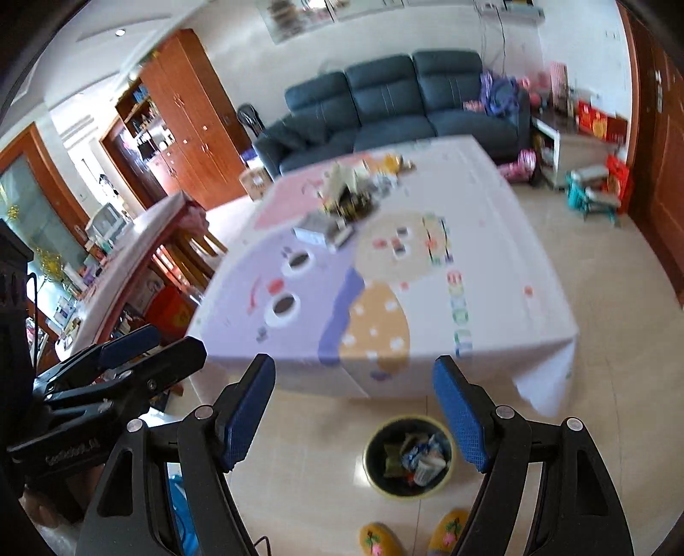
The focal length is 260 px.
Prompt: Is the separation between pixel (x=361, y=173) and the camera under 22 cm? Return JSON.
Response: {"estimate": false}

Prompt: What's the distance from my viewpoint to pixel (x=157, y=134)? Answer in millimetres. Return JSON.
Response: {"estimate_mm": 2222}

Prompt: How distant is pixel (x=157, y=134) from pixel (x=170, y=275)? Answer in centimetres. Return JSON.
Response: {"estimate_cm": 219.2}

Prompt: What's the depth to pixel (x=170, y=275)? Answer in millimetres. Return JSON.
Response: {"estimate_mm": 1811}

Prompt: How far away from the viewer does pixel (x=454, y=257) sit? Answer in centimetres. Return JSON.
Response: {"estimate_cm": 38.0}

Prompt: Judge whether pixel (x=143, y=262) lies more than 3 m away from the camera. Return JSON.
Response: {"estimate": false}

